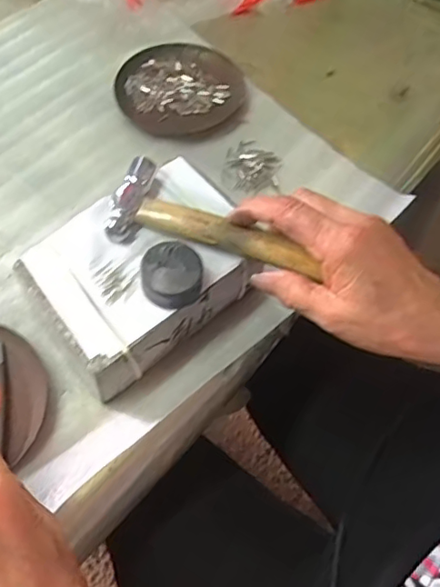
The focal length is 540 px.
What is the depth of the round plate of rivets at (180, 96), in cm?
49.9
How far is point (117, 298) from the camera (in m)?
0.344
